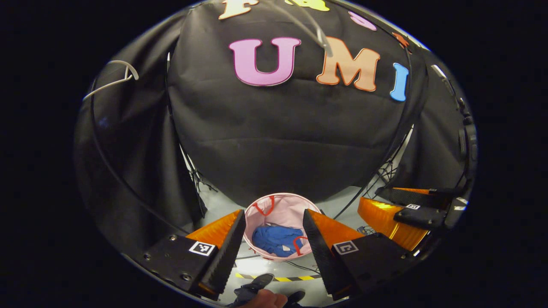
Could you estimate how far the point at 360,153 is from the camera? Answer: 0.684 metres
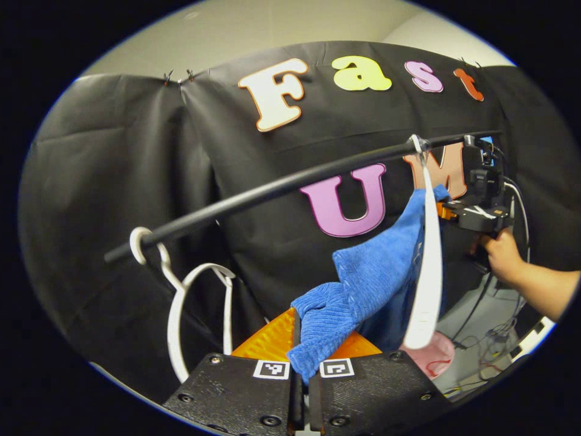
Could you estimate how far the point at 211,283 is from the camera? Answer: 0.530 metres
